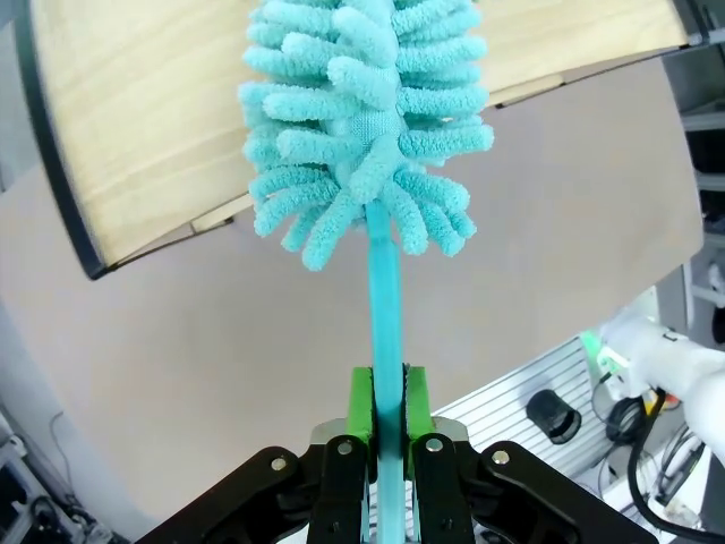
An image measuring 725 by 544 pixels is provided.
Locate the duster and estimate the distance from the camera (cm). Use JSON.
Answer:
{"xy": [364, 125], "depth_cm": 10.8}

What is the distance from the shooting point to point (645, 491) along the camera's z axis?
31.52 inches

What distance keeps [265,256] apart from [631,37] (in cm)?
46.4

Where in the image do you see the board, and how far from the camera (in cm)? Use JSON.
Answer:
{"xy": [146, 136], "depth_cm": 16.3}

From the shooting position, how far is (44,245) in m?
0.47

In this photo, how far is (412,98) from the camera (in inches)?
4.36

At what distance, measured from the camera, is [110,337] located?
0.51 metres

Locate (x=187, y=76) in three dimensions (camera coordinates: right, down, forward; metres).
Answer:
(-0.080, -0.092, 0.160)

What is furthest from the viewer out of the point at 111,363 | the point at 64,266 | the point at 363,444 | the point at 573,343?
the point at 573,343

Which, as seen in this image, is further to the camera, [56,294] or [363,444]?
[56,294]

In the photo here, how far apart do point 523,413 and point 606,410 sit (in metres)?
0.25

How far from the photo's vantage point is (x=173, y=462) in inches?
22.41

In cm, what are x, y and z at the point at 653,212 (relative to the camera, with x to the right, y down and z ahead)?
(51.0, -11.6, 59.4)

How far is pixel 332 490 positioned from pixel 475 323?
0.52 metres

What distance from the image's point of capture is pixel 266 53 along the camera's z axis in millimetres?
108

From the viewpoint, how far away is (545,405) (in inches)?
30.15

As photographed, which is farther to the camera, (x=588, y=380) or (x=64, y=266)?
(x=588, y=380)

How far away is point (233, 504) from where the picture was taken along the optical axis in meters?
0.09

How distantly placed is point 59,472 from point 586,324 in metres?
2.20
